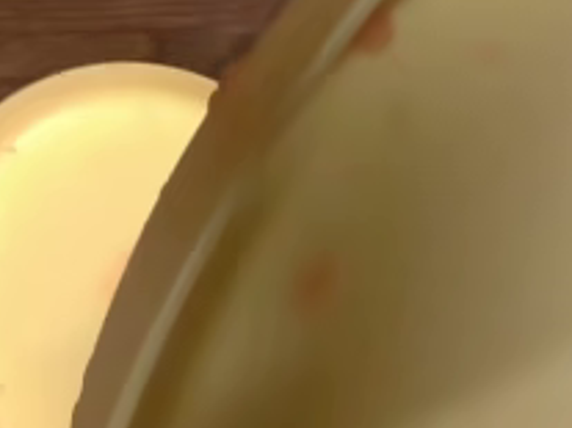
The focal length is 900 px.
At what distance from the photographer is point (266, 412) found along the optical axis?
0.111m

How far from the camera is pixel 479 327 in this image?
126mm

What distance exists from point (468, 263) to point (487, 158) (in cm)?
1.4

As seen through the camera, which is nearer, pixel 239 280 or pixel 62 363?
pixel 239 280

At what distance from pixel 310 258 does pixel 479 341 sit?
31mm

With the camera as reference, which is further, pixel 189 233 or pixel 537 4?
pixel 537 4

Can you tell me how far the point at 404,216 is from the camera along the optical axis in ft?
0.372

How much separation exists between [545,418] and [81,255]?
25.3cm

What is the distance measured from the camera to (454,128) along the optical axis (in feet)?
0.369

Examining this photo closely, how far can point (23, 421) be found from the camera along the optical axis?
36.3 cm

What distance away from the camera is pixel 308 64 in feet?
0.286

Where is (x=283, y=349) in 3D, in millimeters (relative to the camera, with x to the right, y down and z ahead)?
(-1, 16, 110)

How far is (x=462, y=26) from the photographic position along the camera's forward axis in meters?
0.108

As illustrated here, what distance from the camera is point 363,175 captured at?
0.356 ft

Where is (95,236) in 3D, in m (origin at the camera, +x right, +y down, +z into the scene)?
(-0.077, 0.009, 0.359)

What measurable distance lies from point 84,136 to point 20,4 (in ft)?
0.237

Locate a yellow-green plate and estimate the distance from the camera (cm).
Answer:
(504, 274), 12.4 cm

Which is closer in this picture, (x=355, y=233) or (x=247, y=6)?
(x=355, y=233)
